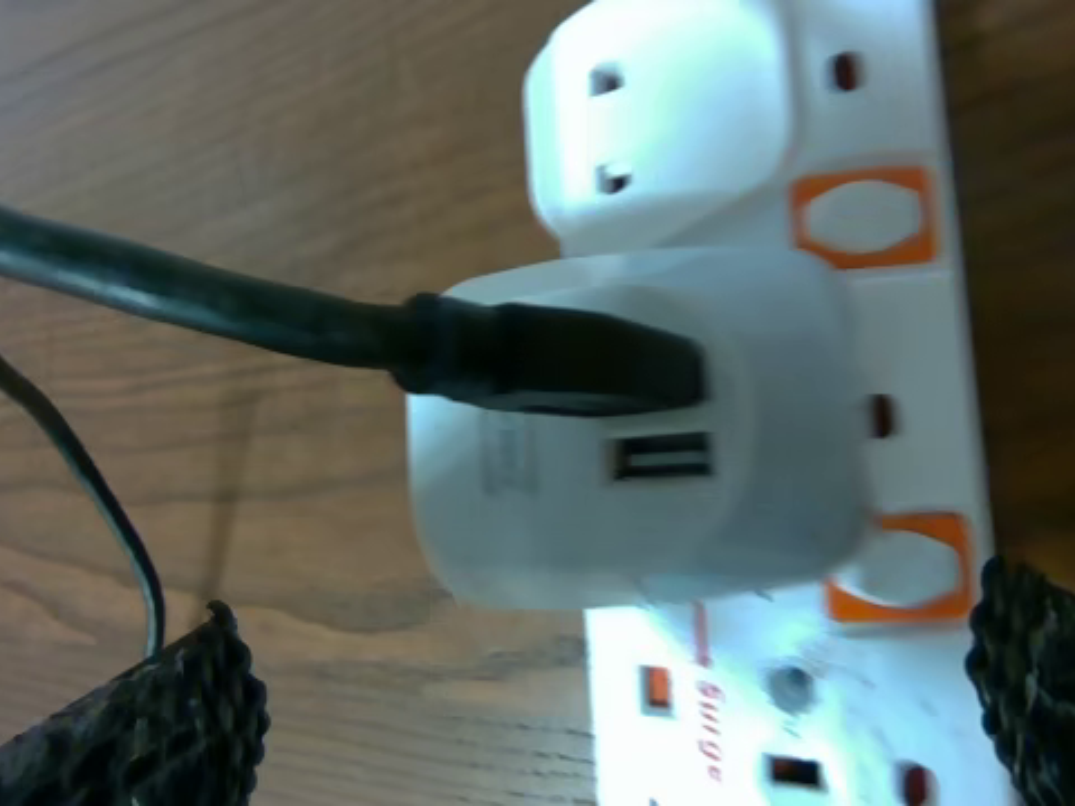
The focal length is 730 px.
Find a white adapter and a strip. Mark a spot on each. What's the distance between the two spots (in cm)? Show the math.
White adapter: at (641, 457), depth ≈ 9.1 cm
Strip: at (619, 717), depth ≈ 12.8 cm
Difference across the image ≈ 4.9 cm
Depth difference = 12.8 - 9.1 = 3.7 cm
Straight-line distance = √(difference across the image² + depth difference²) = √(4.9² + 3.7²) = 6.1 cm
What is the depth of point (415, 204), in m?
0.185
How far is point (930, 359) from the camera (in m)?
0.112
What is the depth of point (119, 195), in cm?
24.3
